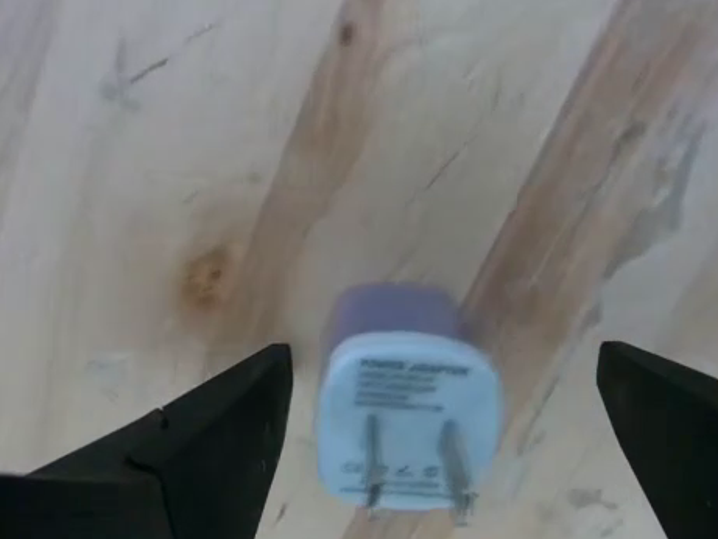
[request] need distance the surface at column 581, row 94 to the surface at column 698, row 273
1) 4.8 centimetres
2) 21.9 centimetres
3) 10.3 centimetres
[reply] 1
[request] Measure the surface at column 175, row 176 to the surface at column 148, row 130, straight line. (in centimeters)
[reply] 1.0 centimetres.
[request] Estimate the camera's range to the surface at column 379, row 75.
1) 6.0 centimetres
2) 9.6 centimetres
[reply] 2
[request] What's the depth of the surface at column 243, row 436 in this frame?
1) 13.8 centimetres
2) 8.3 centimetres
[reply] 2
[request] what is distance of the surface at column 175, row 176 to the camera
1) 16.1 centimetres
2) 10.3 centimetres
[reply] 2
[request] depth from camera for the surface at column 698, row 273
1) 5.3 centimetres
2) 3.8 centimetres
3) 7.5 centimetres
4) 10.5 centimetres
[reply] 4
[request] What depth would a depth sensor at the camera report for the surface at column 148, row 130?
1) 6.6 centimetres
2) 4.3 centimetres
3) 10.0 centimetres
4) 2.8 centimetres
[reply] 3
